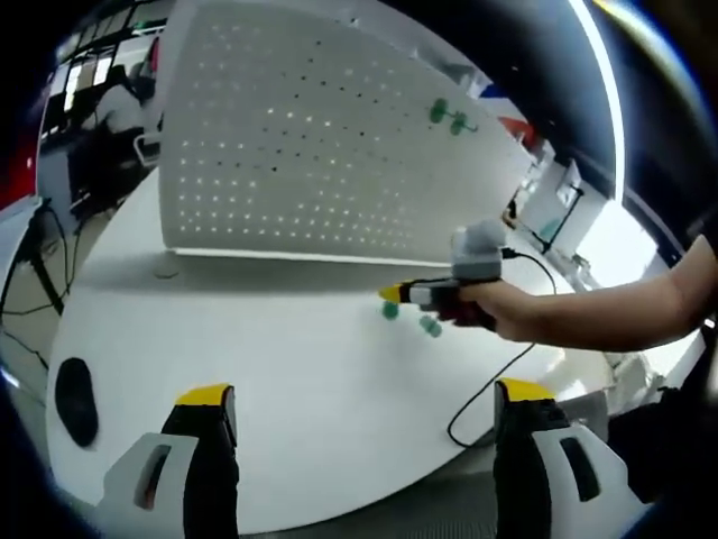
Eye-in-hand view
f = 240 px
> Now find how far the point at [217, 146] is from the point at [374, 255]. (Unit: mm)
Approx. 347mm.
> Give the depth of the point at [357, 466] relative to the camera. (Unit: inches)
Approx. 7.6in.
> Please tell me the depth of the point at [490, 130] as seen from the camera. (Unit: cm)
Approx. 34.7cm.
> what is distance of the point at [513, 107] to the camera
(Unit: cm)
Approx. 279.5cm.
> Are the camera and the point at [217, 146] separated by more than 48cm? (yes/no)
No.
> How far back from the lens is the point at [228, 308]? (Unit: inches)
Approx. 11.1in.
